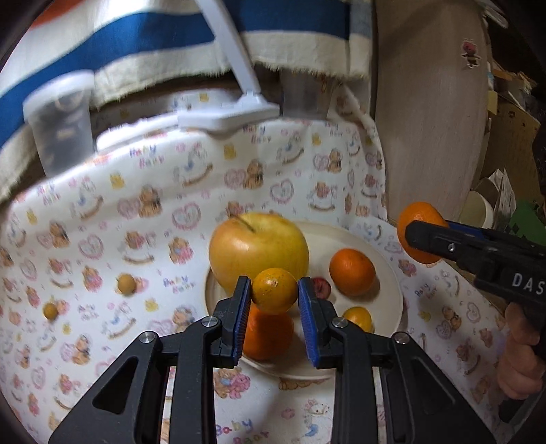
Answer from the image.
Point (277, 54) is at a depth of 18.9 centimeters.
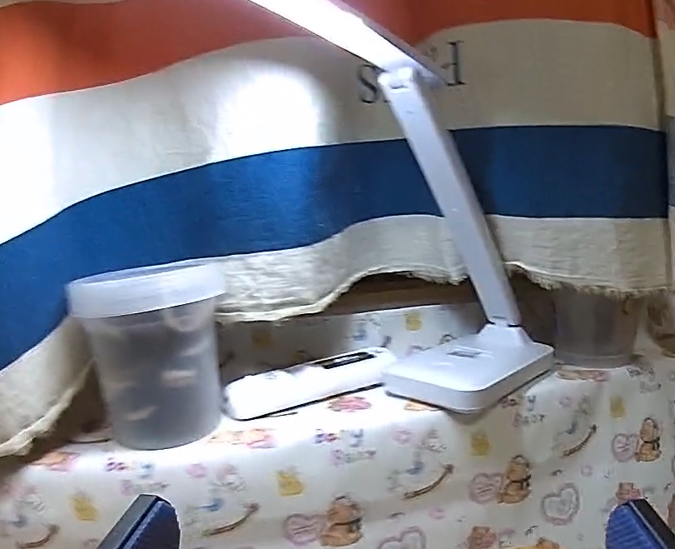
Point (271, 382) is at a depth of 35.2 centimeters.
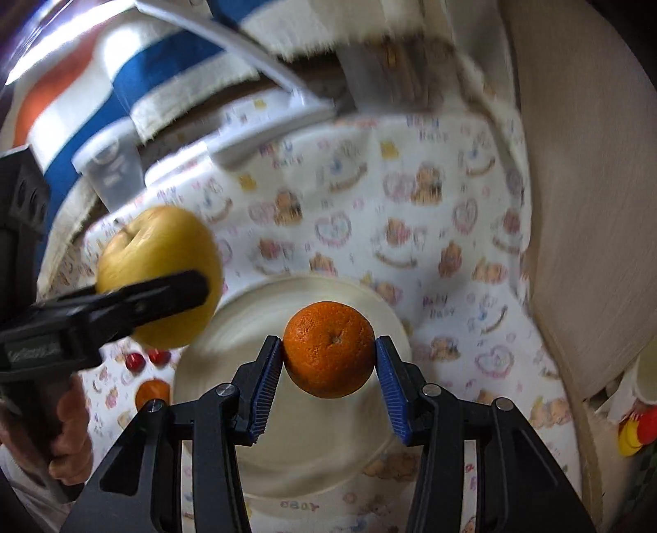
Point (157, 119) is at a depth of 19.4 centimeters.
